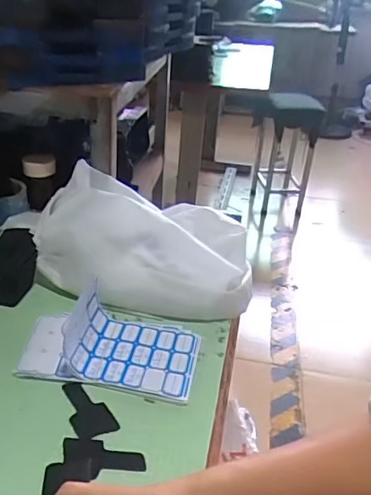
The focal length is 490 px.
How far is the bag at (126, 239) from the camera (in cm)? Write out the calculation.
Edge pixels: (8, 219), (247, 308)
Real span ≈ 40.2 cm
Span in pixels = √((247 - 8)² + (308 - 219)²) = 255 px
Distance = focal length × real span / span in pixels = 490 × 40.2 / 255 = 77.2 cm
